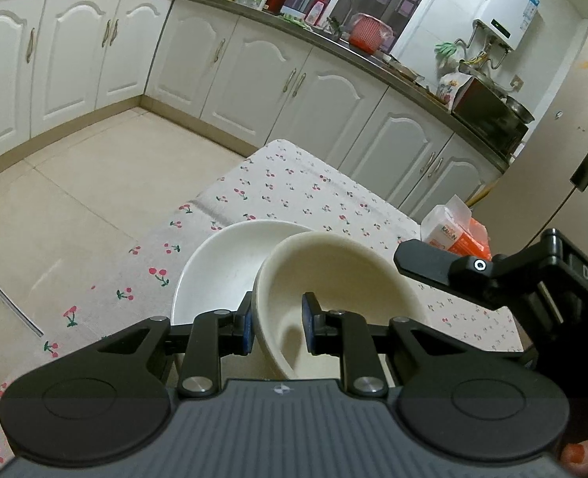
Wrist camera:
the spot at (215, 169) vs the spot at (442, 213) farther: the spot at (215, 169)
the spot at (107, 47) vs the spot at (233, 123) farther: the spot at (233, 123)
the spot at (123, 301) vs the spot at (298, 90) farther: the spot at (298, 90)
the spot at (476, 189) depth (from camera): 1260 millimeters
